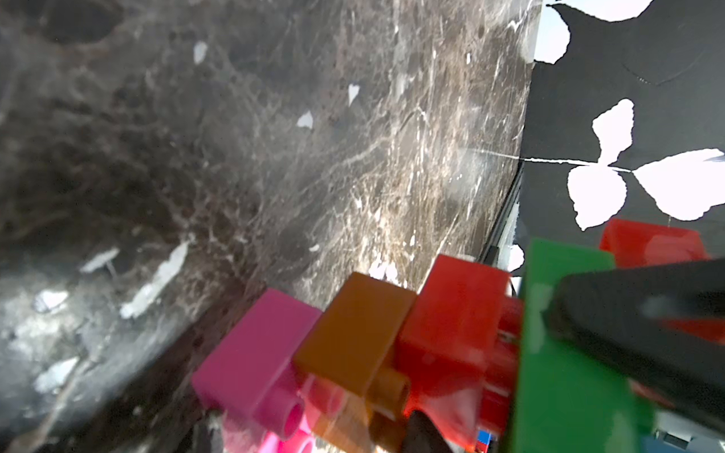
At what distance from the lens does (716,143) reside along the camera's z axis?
56.6cm

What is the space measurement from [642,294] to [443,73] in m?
0.152

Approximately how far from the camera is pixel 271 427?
0.084 m

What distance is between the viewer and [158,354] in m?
0.078

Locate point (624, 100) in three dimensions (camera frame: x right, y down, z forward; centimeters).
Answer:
(34.7, -16.2, 57.9)

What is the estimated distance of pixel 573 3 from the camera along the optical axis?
54.4cm

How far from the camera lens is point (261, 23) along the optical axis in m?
0.085

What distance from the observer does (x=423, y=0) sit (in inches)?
6.60

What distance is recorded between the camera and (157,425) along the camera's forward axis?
0.268ft

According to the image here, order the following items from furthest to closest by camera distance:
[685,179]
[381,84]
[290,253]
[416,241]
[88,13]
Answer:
[685,179], [416,241], [381,84], [290,253], [88,13]

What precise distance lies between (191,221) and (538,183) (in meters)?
0.687

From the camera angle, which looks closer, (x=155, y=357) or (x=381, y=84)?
(x=155, y=357)

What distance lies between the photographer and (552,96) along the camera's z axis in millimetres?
609

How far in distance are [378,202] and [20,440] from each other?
0.445ft

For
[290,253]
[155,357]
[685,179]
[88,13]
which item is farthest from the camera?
[685,179]

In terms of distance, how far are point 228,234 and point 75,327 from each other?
0.037 meters

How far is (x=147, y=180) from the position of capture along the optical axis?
6.7 centimetres

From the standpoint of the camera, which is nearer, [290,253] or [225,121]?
[225,121]

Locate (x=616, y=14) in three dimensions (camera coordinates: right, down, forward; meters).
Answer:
(0.315, -0.252, 0.534)

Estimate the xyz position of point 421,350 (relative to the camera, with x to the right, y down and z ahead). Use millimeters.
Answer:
(12, 26, 91)

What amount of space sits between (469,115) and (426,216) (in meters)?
0.088

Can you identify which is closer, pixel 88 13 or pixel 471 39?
pixel 88 13
